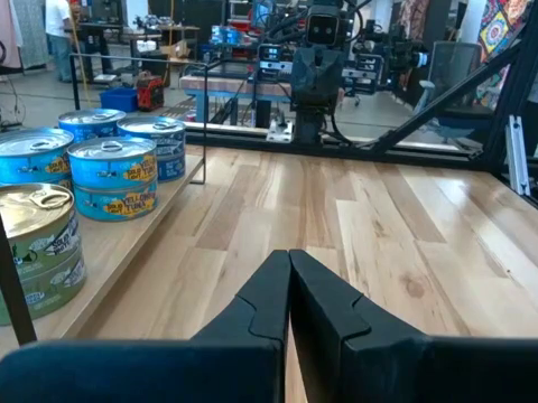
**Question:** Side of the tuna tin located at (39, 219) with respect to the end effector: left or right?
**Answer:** Left.

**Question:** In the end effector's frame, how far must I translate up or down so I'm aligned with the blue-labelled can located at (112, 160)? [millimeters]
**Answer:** 21mm down.

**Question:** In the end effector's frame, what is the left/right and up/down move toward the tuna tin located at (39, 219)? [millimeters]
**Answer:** 151mm left, then 33mm down.

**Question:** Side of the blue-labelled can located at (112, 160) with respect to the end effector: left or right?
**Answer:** Left.

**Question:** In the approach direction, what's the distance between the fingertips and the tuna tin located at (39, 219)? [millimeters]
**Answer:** ~118mm.

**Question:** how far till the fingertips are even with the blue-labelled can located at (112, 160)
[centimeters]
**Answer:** ~23.3cm.

